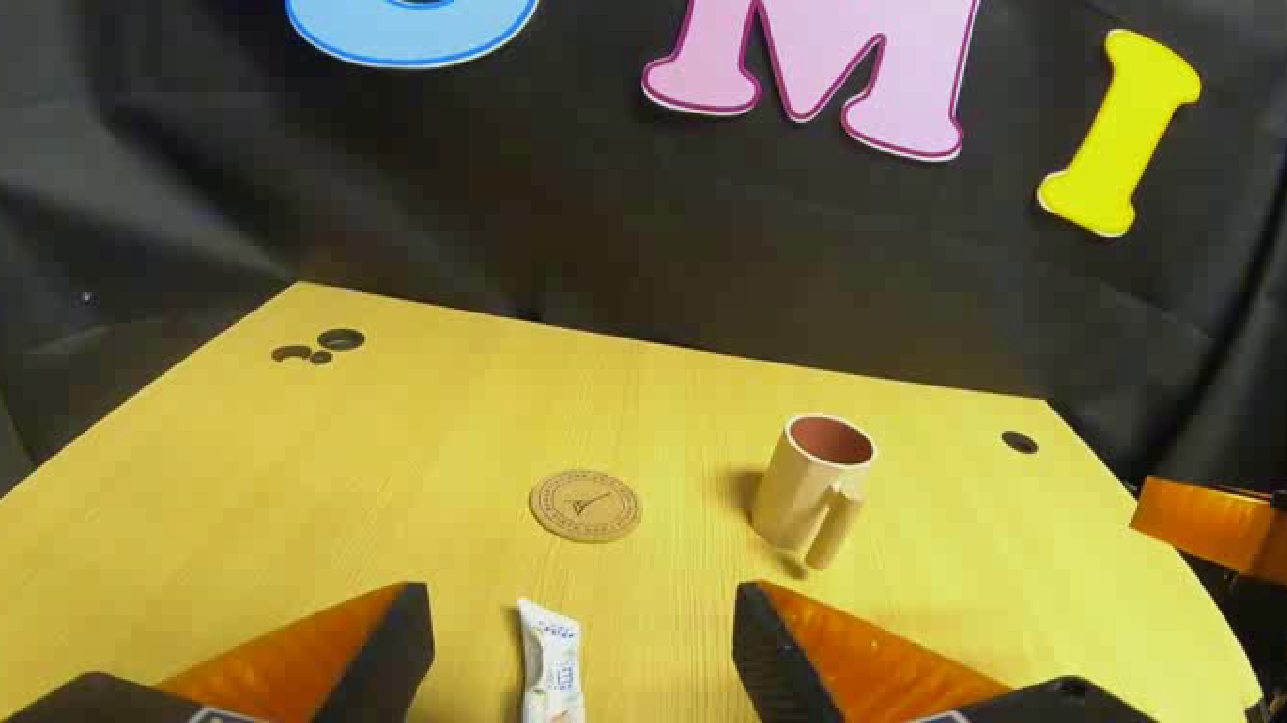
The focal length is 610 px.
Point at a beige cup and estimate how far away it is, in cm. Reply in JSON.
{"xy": [814, 485], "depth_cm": 43.3}
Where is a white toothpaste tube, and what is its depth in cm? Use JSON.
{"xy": [553, 702], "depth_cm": 28.0}
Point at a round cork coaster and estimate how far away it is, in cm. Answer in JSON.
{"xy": [585, 504], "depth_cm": 48.5}
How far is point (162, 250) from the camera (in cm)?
65.6
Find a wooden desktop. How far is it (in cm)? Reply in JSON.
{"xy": [283, 500], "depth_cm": 42.0}
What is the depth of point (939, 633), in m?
0.357
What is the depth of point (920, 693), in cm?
8.8
